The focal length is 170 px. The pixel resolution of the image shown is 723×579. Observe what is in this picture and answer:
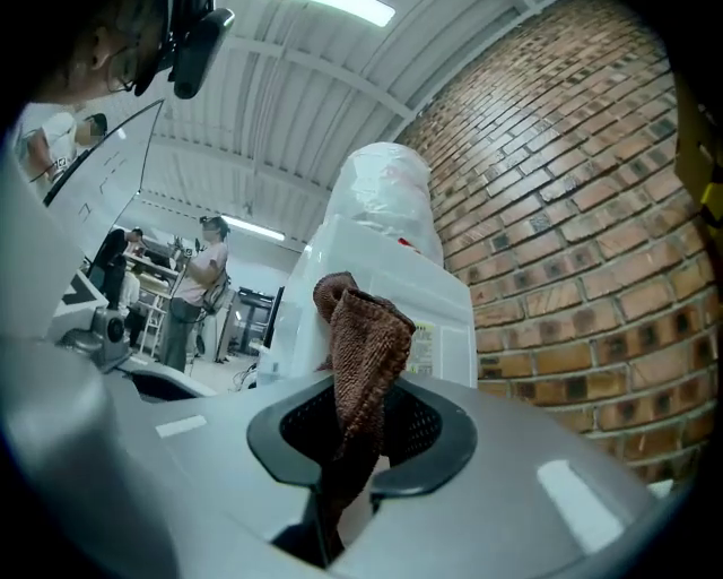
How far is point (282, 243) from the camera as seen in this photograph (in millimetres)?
3507

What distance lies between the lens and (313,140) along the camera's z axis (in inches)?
65.16

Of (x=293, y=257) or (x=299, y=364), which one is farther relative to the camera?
(x=293, y=257)

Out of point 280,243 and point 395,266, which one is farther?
point 280,243

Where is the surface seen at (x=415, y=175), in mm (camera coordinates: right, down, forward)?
(122, -265, 365)

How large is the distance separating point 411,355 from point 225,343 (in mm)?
4802

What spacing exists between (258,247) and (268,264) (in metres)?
0.464

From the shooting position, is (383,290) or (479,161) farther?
(479,161)

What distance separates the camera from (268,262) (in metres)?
3.671

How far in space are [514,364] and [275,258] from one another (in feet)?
14.077

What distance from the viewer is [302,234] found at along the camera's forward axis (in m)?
3.362

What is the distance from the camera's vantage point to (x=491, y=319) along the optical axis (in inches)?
13.72

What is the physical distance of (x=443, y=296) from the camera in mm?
228

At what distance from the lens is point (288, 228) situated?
3.196 m

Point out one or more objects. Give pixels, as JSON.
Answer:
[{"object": "brown terry cloth", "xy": [364, 339]}]

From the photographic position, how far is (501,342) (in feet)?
1.031

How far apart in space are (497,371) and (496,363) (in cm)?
1.8

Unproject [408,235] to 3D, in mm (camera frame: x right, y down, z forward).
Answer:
(77, -87, 291)
